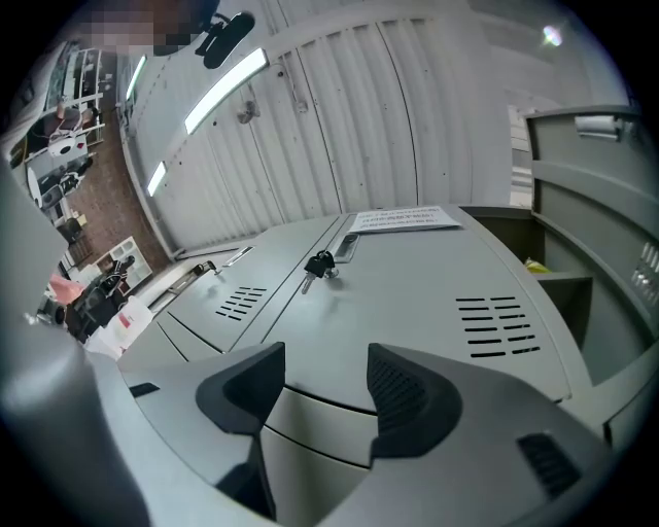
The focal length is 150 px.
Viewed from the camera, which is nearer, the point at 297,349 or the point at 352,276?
the point at 297,349

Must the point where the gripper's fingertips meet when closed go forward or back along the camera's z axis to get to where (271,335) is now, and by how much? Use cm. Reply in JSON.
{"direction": "forward", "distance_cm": 3.6}

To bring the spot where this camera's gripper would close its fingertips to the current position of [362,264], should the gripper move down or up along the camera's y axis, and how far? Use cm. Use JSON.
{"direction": "up", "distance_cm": 6.0}

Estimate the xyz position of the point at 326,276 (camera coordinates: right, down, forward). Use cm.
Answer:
(0.1, 0.9, 20.3)

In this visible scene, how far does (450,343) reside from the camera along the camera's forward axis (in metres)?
0.09

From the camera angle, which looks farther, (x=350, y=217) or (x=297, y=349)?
(x=350, y=217)

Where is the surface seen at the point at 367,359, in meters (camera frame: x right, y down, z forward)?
(0.030, 0.065, 0.102)

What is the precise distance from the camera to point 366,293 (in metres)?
0.16

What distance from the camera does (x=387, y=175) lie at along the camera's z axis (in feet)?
3.85

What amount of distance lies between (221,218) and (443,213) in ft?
8.81

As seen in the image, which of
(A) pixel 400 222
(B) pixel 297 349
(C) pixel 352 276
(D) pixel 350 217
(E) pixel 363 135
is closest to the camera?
(B) pixel 297 349

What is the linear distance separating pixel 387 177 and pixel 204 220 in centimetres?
287.7

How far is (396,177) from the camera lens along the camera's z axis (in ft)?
3.79

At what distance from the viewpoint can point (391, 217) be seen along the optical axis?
32.7 cm

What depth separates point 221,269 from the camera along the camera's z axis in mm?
335

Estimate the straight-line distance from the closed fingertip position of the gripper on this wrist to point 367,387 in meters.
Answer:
0.05

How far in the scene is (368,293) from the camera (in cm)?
15.8

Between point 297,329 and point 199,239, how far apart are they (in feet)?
11.95

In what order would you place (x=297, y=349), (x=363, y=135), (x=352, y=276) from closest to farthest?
(x=297, y=349) < (x=352, y=276) < (x=363, y=135)

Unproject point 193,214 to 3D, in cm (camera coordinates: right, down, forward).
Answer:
(-244.8, -101.5, 227.2)

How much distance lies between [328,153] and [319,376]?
1572mm

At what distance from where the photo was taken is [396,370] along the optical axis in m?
0.06

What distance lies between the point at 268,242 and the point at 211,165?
2.25 meters

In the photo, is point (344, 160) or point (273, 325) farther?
point (344, 160)

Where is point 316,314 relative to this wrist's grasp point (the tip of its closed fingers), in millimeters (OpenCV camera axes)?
(-2, -8, 45)

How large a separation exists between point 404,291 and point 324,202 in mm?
1529

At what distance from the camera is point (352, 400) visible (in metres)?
0.08
